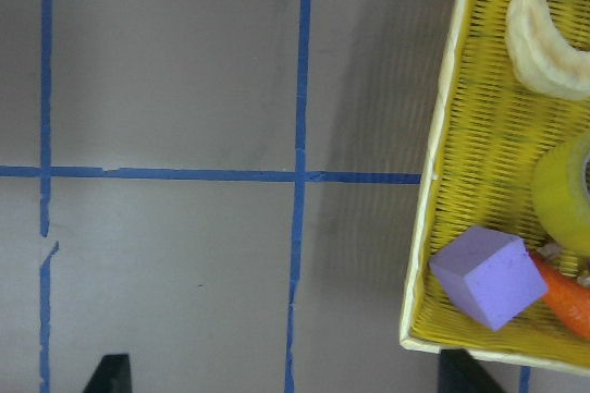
Poking the tape located at (560,180) so it moves away from the image's vertical centre line: right or left side?
Answer: left
To keep the tape located at (560,180) in view, which half of the photo should you cover, the left or right?
Answer: left
